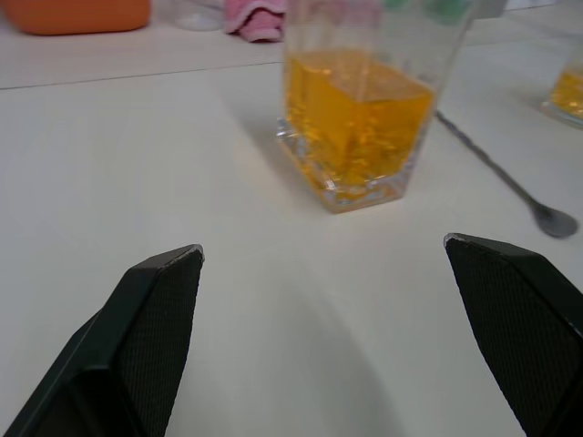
Checking: how far is the point at (394, 370) from my camera right now?
13.0 cm
In this picture, how far from the camera is the point at (230, 22)?
41.3 cm
What distance separates the point at (456, 165) from the camera?
24.1 cm
